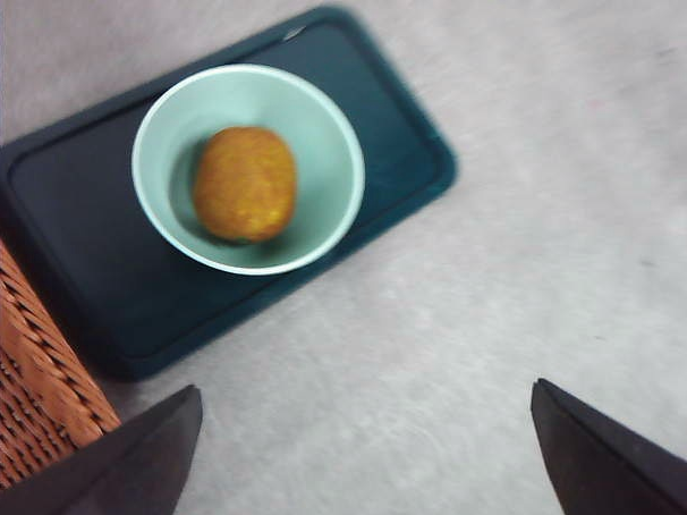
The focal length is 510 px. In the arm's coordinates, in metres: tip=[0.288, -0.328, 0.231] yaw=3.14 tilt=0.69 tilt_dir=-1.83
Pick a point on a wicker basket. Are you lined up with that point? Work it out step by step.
Wicker basket: pixel (32, 387)
Where the gripper would land if it went straight down: (305, 419)
Offset right in the image ≈ -0.145 m
Offset up in the image ≈ 0.017 m
Image right, in the arm's axes = (cos(yaw), sin(yaw)) = (cos(3.14), sin(3.14)) = (-1.000, 0.002)
Image up, in the arm's axes = (-sin(yaw), cos(yaw)) = (-0.002, -1.000)
Move = offset right × image right + offset up × image up = -0.145 × (-1.000, 0.002) + 0.017 × (-0.002, -1.000) = (0.145, -0.017) m
Target = tip + move = (0.288, -0.328) + (0.145, -0.017) = (0.433, -0.345) m
Distance to move = √(0.145² + (-0.017)²) = 0.146 m
Lined up (within 0.02 m)? 0.146 ≥ 0.02, so no
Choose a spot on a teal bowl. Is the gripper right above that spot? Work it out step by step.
Teal bowl: pixel (324, 146)
Where the gripper would land if it went straight down: (305, 419)
Offset right in the image ≈ 0.004 m
Offset up in the image ≈ 0.160 m
Image right, in the arm's axes = (cos(yaw), sin(yaw)) = (cos(3.14), sin(3.14)) = (-1.000, 0.002)
Image up, in the arm's axes = (-sin(yaw), cos(yaw)) = (-0.002, -1.000)
Move = offset right × image right + offset up × image up = 0.004 × (-1.000, 0.002) + 0.160 × (-0.002, -1.000) = (-0.004, -0.160) m
Target = tip + move = (0.288, -0.328) + (-0.004, -0.160) = (0.284, -0.488) m
Distance to move = √((-0.004)² + (-0.160)²) = 0.160 m
Lined up (within 0.02 m)? 0.160 ≥ 0.02, so no
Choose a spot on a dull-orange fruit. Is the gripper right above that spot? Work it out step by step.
Dull-orange fruit: pixel (245, 185)
Where the gripper would land if it went straight down: (305, 419)
Offset right in the image ≈ -0.042 m
Offset up in the image ≈ 0.126 m
Image right, in the arm's axes = (cos(yaw), sin(yaw)) = (cos(3.14), sin(3.14)) = (-1.000, 0.002)
Image up, in the arm's axes = (-sin(yaw), cos(yaw)) = (-0.002, -1.000)
Move = offset right × image right + offset up × image up = -0.042 × (-1.000, 0.002) + 0.126 × (-0.002, -1.000) = (0.042, -0.126) m
Target = tip + move = (0.288, -0.328) + (0.042, -0.126) = (0.330, -0.454) m
Distance to move = √(0.042² + (-0.126)²) = 0.133 m
Lined up (within 0.02 m)? 0.133 ≥ 0.02, so no
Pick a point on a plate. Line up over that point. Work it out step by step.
Plate: pixel (66, 227)
Where the gripper would land if it went straight down: (305, 419)
Offset right in the image ≈ -0.144 m
Offset up in the image ≈ 0.110 m
Image right, in the arm's axes = (cos(yaw), sin(yaw)) = (cos(3.14), sin(3.14)) = (-1.000, 0.002)
Image up, in the arm's axes = (-sin(yaw), cos(yaw)) = (-0.002, -1.000)
Move = offset right × image right + offset up × image up = -0.144 × (-1.000, 0.002) + 0.110 × (-0.002, -1.000) = (0.144, -0.110) m
Target = tip + move = (0.288, -0.328) + (0.144, -0.110) = (0.432, -0.438) m
Distance to move = √(0.144² + (-0.110)²) = 0.181 m
Lined up to begin with (within 0.02 m)? 0.181 ≥ 0.02, so no
